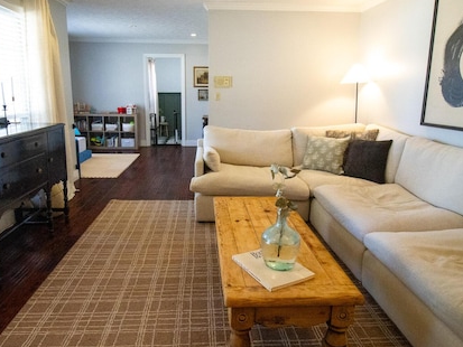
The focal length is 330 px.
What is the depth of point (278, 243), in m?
1.559
